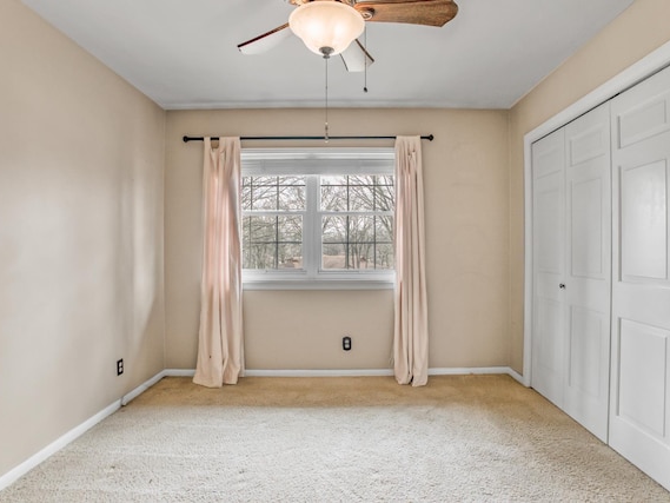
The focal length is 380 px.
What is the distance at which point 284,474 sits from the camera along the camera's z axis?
2.04 m

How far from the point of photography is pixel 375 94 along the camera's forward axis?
10.7 feet

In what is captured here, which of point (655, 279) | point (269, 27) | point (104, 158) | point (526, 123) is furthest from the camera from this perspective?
point (526, 123)

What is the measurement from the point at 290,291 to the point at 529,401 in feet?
7.09

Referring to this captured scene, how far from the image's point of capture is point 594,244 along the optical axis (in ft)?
7.83

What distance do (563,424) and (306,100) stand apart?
125 inches

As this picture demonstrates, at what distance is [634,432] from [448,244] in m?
1.90

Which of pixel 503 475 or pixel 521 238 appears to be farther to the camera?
pixel 521 238

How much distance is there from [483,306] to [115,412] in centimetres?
313

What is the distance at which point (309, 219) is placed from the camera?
3643mm

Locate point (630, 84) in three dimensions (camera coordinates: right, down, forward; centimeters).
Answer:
(163, -92, 208)

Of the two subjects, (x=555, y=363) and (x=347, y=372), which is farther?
(x=347, y=372)

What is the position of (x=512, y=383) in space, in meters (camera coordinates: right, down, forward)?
(1.54, 1.14, 3.29)

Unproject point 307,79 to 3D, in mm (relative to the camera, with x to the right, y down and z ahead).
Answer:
(-209, -1332, 2975)

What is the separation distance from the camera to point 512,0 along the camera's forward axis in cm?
202

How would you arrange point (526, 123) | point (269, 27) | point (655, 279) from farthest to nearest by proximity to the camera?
point (526, 123)
point (269, 27)
point (655, 279)

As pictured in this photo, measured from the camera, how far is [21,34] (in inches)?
81.3

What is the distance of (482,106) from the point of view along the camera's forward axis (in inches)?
137

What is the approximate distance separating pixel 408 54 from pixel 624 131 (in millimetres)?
1396

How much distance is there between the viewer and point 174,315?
3.59 meters

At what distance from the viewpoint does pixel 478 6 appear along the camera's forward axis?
207cm

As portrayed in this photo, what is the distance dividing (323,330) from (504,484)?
6.44ft
